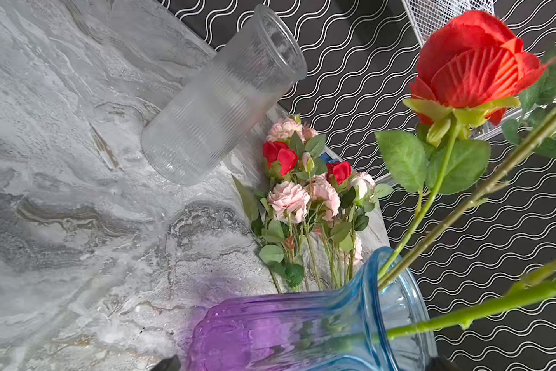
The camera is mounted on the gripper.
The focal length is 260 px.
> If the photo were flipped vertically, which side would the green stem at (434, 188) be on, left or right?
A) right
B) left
A
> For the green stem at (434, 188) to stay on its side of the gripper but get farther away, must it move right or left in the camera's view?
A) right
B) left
A
